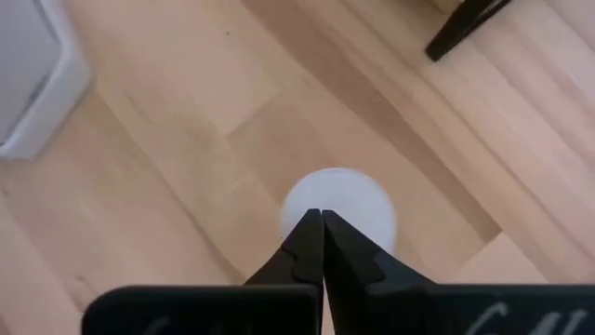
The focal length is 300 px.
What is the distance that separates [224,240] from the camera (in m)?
0.19

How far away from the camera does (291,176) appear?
18.8 cm

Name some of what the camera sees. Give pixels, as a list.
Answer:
- white cap (339, 209)

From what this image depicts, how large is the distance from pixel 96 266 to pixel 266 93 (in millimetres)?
153

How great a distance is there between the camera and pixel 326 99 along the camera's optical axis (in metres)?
0.19

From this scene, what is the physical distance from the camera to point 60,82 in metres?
0.18

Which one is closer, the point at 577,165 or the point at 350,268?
the point at 350,268

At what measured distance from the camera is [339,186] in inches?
4.64

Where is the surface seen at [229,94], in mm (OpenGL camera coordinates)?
(-43, 48, -194)

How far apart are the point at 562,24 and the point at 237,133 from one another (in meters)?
0.22

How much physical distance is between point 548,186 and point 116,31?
29.4cm

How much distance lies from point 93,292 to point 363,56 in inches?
8.92

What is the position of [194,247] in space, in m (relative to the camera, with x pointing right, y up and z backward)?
(-0.063, -0.048, -0.187)

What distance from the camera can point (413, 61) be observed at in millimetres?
191

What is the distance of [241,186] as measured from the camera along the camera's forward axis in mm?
189

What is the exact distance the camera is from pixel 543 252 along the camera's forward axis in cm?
18.0

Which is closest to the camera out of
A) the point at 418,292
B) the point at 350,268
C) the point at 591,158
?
the point at 418,292

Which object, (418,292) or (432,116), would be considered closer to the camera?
(418,292)
